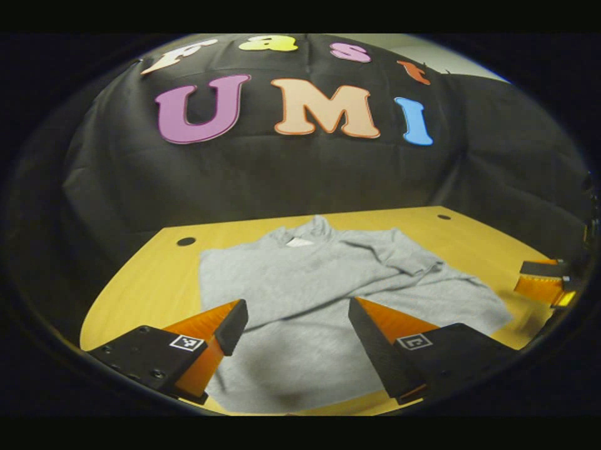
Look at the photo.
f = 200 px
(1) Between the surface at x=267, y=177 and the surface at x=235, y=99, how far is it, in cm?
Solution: 30 cm
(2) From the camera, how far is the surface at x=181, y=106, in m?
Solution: 0.40 m
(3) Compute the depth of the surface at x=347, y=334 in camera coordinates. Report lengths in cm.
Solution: 20 cm
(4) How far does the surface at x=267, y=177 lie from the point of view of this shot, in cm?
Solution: 58 cm
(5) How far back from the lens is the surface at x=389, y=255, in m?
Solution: 0.37 m
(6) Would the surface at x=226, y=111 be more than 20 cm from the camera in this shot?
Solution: Yes
